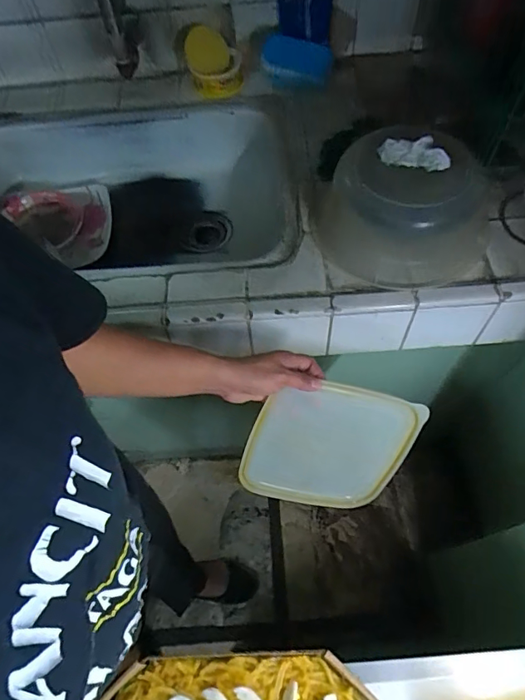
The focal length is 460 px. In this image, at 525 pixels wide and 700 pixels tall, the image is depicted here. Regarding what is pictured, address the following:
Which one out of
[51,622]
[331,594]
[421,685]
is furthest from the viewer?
[331,594]

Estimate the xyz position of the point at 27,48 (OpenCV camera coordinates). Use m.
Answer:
(-0.459, -0.589, 0.904)

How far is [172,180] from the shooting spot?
99.8 cm

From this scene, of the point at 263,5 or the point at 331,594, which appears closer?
the point at 263,5

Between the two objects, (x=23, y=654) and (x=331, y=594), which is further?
(x=331, y=594)

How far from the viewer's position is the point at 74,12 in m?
0.852

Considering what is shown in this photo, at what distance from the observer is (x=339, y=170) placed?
679mm

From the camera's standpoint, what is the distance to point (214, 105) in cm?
91.9

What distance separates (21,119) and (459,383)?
3.557ft

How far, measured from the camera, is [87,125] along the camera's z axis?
96.4cm

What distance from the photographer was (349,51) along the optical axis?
1059 mm

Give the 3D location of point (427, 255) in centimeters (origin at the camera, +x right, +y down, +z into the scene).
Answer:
(21.5, -12.3, 60.1)

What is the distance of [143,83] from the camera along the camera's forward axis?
946 mm

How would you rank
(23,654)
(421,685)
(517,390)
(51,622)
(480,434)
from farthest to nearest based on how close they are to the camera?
(480,434)
(517,390)
(421,685)
(51,622)
(23,654)

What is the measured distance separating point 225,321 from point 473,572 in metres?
0.910

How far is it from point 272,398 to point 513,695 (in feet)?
1.314

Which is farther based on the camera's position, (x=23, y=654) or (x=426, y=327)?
(x=426, y=327)

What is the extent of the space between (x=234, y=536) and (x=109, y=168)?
96.7cm

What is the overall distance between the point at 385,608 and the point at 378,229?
0.956 m

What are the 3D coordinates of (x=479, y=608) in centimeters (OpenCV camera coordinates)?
(49.7, 59.0, 105.7)

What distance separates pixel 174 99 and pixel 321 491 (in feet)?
2.699

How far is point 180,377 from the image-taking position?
19.69 inches

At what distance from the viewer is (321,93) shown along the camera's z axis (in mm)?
823
